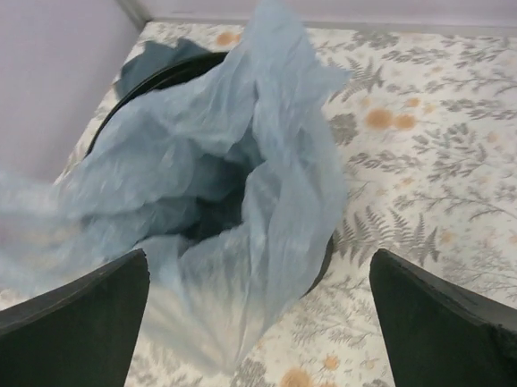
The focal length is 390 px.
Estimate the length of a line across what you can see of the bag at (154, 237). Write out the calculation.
Actual size ≈ 20.7 cm
Edge pixels: (102, 130), (218, 370)
Apparent size = √((218 − 102)² + (370 − 130)²) = 267 px
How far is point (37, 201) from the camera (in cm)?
27.2
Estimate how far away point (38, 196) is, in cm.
27.2
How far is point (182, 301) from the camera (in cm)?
29.0
